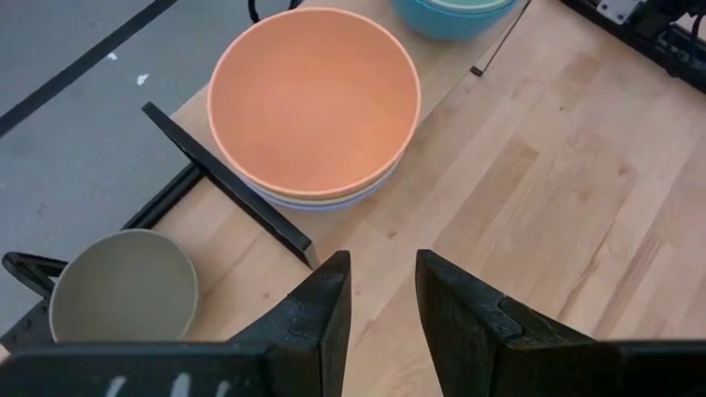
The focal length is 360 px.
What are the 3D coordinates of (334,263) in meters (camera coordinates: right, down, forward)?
(-0.005, 0.016, 0.093)

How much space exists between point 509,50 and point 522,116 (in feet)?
0.41

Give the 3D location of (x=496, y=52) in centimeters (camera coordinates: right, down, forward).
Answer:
(23.3, -24.7, 58.5)

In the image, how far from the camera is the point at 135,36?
1.51 metres

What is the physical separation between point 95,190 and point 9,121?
1.485 feet

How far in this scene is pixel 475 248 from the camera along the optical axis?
0.49 m

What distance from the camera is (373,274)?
47.4cm

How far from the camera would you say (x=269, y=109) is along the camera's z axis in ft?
0.93

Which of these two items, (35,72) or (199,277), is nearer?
(199,277)

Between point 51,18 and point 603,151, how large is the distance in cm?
205.1

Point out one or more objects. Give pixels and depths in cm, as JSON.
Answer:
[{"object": "olive-grey bowl", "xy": [125, 289], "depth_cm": 42.4}]

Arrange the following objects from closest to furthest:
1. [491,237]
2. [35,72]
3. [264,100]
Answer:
[264,100] < [491,237] < [35,72]

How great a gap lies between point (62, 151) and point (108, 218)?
0.34 meters

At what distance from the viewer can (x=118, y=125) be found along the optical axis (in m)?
1.40

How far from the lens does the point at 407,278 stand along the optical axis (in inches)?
18.74

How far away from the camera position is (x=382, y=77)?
279 mm

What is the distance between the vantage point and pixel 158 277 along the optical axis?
430mm
